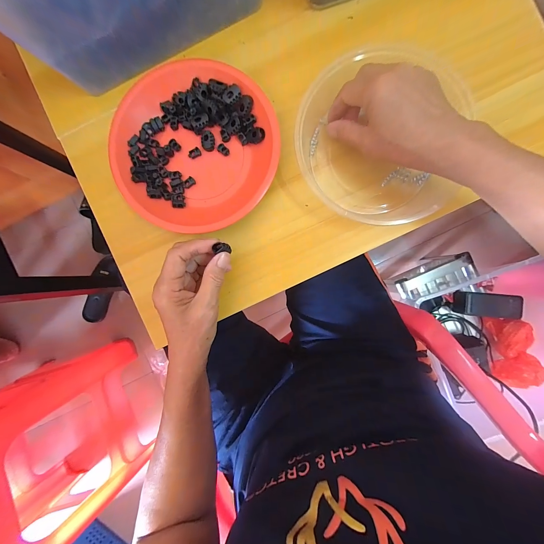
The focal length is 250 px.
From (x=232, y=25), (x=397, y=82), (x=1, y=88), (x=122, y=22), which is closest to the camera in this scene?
(x=397, y=82)

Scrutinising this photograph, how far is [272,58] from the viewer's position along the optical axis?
313mm

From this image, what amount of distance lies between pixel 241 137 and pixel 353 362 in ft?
1.136

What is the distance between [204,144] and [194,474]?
0.388m

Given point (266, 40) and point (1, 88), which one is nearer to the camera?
point (266, 40)

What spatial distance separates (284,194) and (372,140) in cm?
11.1

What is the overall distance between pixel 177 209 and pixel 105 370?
703 mm

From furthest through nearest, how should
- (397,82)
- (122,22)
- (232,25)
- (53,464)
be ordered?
(53,464) > (232,25) > (122,22) > (397,82)

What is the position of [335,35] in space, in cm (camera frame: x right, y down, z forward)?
(7.8, -29.2, 30.6)

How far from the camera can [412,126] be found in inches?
8.56

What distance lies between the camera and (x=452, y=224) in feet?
2.495

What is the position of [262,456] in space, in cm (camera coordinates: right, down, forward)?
(-1.3, 24.4, 32.8)

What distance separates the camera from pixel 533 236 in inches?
9.27

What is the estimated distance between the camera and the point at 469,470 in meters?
0.233

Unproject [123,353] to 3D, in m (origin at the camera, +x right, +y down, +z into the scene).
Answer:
(-0.487, 0.266, 0.814)

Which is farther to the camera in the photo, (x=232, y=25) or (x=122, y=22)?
(x=232, y=25)

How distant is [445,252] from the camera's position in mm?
786

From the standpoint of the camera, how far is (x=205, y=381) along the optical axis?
298 millimetres

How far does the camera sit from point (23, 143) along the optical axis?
0.526 m

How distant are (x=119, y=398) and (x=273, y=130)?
0.860 metres

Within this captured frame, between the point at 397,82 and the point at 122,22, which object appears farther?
the point at 122,22

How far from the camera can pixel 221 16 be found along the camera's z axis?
29.7 cm

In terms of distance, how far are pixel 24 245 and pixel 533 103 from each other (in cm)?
124.6
